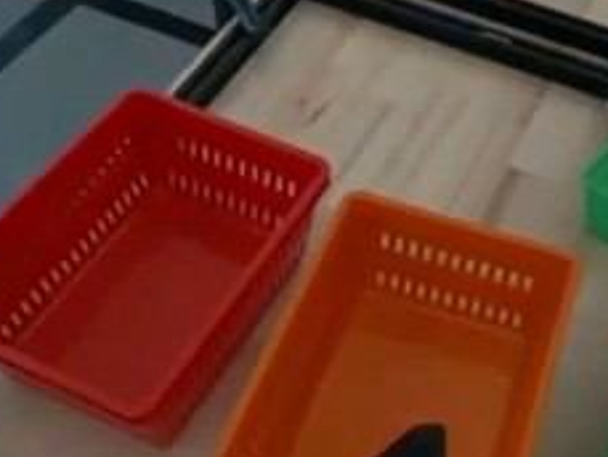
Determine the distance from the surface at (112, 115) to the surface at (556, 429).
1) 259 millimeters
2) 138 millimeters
1
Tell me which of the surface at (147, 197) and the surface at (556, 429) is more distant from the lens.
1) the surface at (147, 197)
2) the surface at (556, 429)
1
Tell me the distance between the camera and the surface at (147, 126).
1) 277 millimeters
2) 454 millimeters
2
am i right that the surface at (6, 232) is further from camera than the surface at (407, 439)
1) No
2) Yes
2
